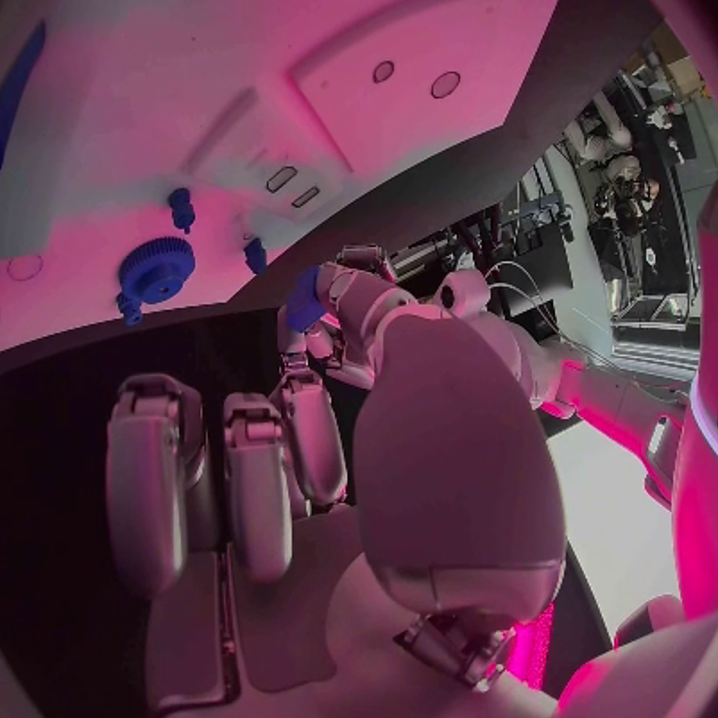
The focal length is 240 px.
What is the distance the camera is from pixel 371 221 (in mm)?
323

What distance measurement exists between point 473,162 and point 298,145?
0.25 meters

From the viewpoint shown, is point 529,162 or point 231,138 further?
point 529,162

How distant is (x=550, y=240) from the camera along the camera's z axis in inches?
39.83

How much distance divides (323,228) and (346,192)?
0.07m

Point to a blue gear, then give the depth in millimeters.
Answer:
(160, 264), 132 millimeters

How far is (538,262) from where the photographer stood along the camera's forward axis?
3.498 feet

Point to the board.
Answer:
(285, 49)

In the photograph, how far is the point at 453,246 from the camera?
54.61 inches

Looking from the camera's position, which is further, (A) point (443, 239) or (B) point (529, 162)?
(A) point (443, 239)

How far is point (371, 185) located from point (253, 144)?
0.477ft

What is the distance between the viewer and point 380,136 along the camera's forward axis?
143mm

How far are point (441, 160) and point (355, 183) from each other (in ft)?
0.36

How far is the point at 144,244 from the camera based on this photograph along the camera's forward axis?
0.12 metres

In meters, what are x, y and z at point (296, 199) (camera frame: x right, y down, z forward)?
(-0.049, -0.103, 0.173)

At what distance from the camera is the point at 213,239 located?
170 mm

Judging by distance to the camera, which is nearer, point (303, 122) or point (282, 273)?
point (303, 122)

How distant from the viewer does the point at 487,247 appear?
2.066 feet

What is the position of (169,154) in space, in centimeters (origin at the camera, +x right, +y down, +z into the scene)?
(-9.3, -8.3, 8.0)
